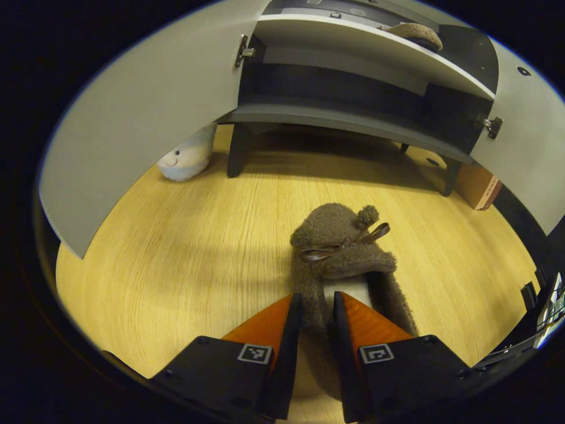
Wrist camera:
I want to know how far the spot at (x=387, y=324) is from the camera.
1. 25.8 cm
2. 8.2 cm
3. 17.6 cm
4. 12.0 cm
2

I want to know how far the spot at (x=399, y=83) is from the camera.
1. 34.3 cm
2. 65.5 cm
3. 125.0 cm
1

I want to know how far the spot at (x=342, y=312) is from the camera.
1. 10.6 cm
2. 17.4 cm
1

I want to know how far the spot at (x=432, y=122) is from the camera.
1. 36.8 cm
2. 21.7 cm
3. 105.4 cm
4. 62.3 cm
1

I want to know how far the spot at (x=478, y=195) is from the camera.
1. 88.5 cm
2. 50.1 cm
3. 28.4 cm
3

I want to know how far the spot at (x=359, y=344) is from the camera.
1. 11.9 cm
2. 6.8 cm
2

